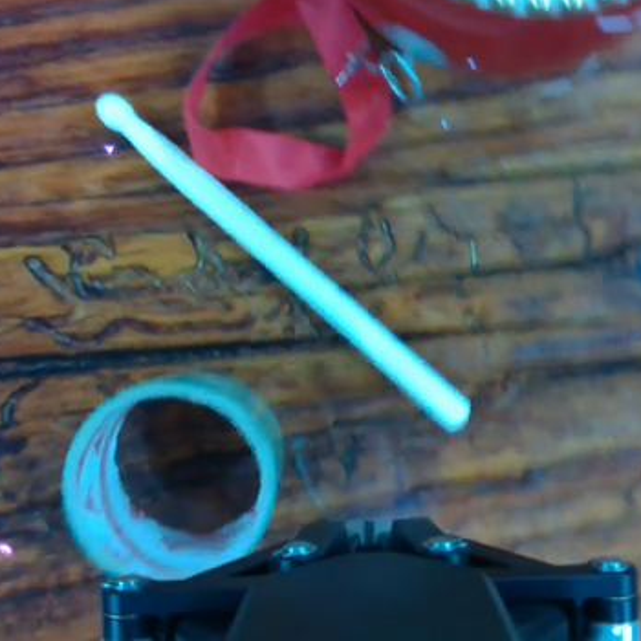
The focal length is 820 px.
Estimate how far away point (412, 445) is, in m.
0.41
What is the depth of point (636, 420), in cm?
41.6
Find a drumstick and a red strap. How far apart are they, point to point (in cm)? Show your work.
Drumstick: pixel (438, 400), depth ~ 40.2 cm
Red strap: pixel (251, 156), depth ~ 39.2 cm
Gap across the image ~ 14.7 cm
Depth gap = 40.2 - 39.2 = 1.0 cm
Distance = sqrt(gap across the image**2 + depth gap**2) = sqrt(14.7**2 + 1.0**2) = 14.7 cm
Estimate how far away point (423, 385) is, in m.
0.40
